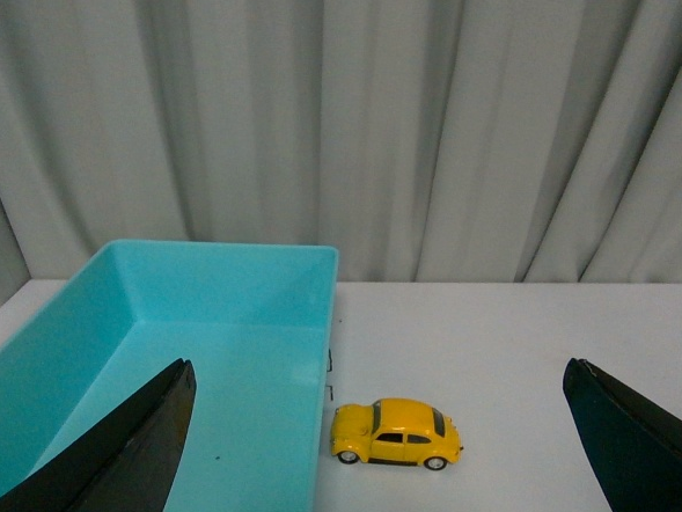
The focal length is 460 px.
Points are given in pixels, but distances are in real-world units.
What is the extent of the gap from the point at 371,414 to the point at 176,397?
31.5cm

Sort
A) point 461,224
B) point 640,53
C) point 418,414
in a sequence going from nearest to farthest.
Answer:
point 418,414, point 640,53, point 461,224

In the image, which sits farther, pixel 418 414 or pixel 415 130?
pixel 415 130

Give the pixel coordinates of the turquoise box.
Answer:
(322, 317)

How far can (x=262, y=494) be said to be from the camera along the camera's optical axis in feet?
1.122

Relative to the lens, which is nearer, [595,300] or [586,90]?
[586,90]

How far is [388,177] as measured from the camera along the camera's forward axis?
53.4 centimetres

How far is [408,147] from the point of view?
513 millimetres

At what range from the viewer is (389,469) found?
0.371 meters

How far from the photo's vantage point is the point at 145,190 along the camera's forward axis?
51.6cm

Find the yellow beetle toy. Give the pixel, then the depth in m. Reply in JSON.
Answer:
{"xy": [397, 431], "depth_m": 0.357}

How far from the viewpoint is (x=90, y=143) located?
0.501m

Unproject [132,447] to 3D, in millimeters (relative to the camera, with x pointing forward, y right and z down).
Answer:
(72, -34, 31)

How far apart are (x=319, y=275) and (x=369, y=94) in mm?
193

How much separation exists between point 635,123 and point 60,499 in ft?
1.947

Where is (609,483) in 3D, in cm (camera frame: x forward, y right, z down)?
(8.7, 5.1, 4.3)

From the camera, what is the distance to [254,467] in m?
0.361

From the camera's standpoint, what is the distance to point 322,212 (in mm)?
550

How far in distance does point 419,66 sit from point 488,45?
0.219ft
